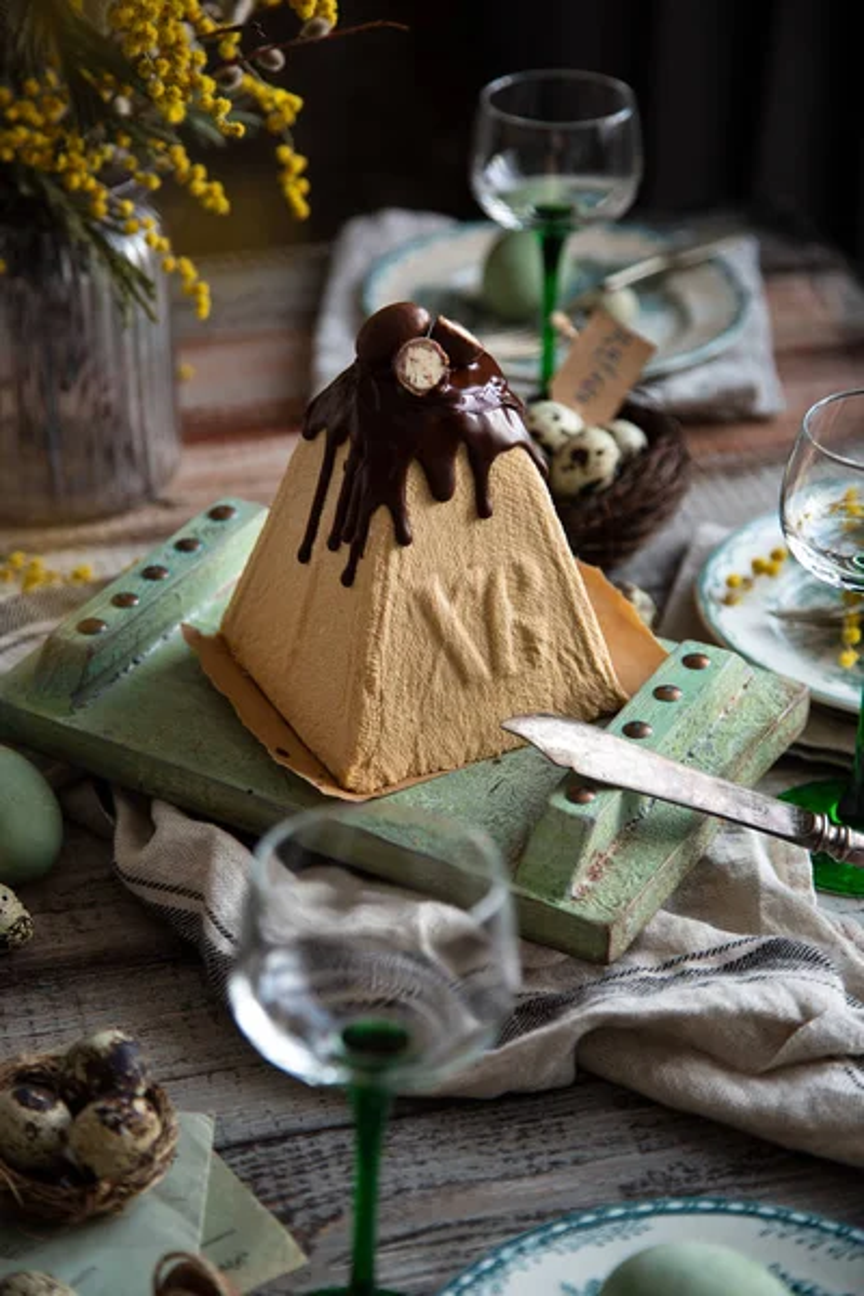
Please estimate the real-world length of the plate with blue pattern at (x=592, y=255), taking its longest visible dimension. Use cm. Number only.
18.6
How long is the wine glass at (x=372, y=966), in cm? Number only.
13.9
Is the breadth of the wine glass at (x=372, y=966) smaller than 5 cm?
No.
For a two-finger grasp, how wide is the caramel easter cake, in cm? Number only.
12.6
